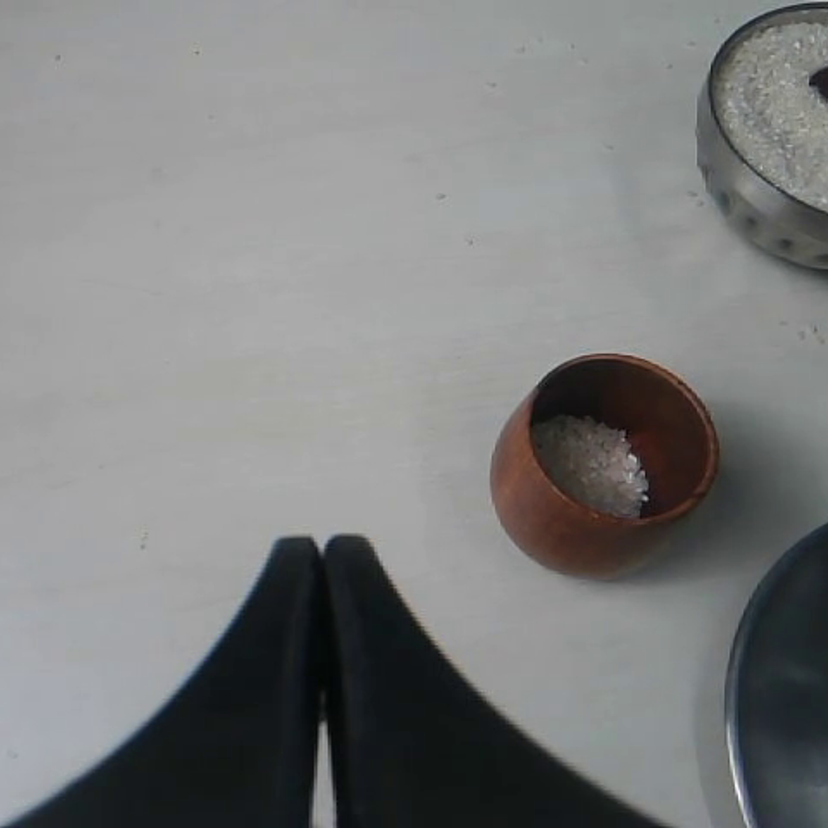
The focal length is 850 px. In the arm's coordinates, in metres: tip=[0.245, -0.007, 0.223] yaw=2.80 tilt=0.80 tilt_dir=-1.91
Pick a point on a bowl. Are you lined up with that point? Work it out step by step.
Bowl: at (784, 221)
Spot straight below the gripper: (314, 713)
Error right in the picture: about 0.205 m
Error up in the picture: about 0.201 m
Picture right, in the arm's axes = (cos(yaw), sin(yaw)) = (cos(2.80), sin(2.80)) = (-0.942, 0.335)
Picture up, in the arm's axes = (-sin(yaw), cos(yaw)) = (-0.335, -0.942)
Move = error right * picture right + error up * picture up = 0.205 * (-0.942, 0.335) + 0.201 * (-0.335, -0.942) = (-0.260, -0.121) m
New position = tip + move = (0.245, -0.007) + (-0.260, -0.121) = (-0.015, -0.128) m
Length of the move = sqrt((-0.260)^2 + (-0.121)^2) = 0.287 m
Lined up (within 0.02 m)? 0.287 >= 0.02, so no
